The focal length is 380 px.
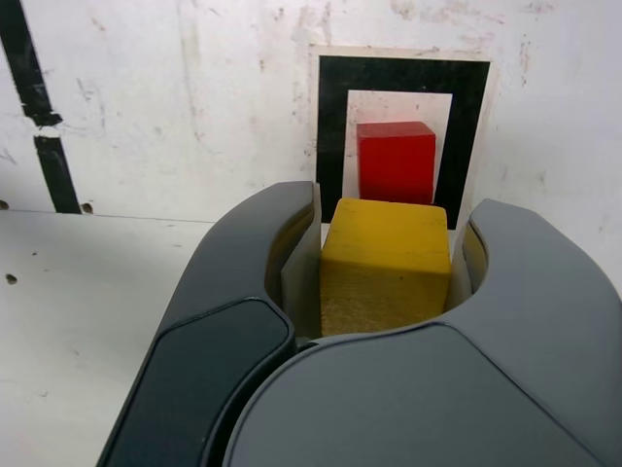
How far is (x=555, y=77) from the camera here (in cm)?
21.2

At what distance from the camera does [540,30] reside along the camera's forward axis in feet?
0.663

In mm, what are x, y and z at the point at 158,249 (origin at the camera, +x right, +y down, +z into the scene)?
(-111, 12, 282)

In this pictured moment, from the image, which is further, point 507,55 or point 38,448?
point 38,448

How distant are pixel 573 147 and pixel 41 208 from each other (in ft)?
1.183

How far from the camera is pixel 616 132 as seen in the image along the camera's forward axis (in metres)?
0.222

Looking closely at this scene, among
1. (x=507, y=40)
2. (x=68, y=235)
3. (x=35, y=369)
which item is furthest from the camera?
(x=35, y=369)

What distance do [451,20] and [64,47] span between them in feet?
0.735

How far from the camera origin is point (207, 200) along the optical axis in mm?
262

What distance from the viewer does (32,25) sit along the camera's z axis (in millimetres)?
221

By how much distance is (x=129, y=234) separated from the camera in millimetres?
278

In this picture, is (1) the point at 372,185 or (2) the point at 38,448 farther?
(2) the point at 38,448

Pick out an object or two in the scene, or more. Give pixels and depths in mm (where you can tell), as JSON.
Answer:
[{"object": "red cube", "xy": [396, 161], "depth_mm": 201}, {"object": "yellow cube", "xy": [384, 265]}]

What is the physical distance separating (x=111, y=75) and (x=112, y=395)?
286 millimetres

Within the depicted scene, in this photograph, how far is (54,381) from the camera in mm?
353

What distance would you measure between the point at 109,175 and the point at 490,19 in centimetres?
25.2

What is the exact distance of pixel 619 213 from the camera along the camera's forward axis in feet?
0.799

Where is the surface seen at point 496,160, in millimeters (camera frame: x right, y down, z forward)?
(117, -46, 235)
